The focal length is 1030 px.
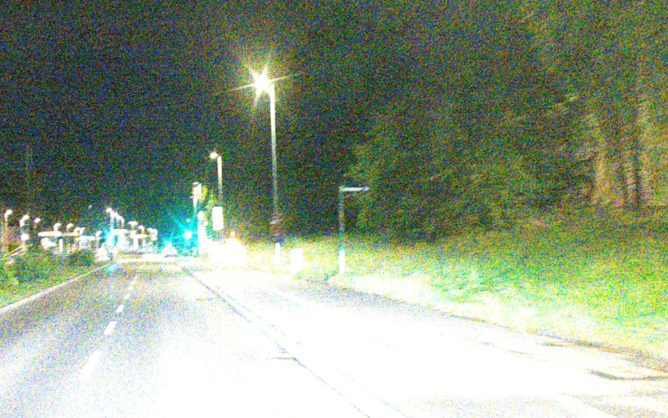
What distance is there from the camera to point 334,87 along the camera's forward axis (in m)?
73.7

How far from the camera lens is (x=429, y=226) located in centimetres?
4037

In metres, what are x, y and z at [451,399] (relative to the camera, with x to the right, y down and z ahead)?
(1.08, 1.68, 9.60)

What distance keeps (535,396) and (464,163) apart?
100.0ft

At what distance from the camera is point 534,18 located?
19.3 meters

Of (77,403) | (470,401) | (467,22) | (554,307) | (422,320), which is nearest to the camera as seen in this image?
(470,401)

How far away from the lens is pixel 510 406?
9131 millimetres

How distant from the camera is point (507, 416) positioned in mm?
8656

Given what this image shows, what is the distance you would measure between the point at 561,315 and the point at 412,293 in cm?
747

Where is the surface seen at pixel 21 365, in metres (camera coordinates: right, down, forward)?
(-4.34, 2.07, 13.96)

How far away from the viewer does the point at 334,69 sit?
74.5m

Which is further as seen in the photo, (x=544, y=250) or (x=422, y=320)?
(x=544, y=250)

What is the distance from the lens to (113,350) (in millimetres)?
15850

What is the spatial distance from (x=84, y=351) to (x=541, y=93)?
24.4 m

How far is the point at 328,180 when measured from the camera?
237 feet

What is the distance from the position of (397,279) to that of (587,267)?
6.57m

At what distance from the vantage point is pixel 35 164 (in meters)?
50.0

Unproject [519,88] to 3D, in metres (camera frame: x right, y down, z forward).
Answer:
(6.78, -4.22, 38.72)

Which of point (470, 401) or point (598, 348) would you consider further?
point (598, 348)

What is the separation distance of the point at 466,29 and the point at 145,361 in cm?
2402

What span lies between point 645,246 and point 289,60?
5871 centimetres

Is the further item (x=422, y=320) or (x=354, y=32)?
(x=354, y=32)

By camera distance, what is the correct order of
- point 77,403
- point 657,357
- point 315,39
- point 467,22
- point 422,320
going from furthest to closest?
point 315,39, point 467,22, point 422,320, point 657,357, point 77,403
